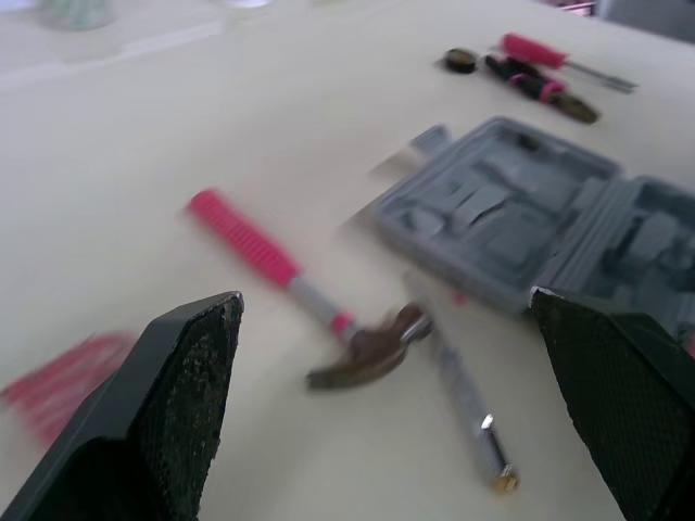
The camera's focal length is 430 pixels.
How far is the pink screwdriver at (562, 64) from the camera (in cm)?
53.2
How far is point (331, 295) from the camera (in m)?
0.257
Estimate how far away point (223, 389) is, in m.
0.088
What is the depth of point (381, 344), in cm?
22.1
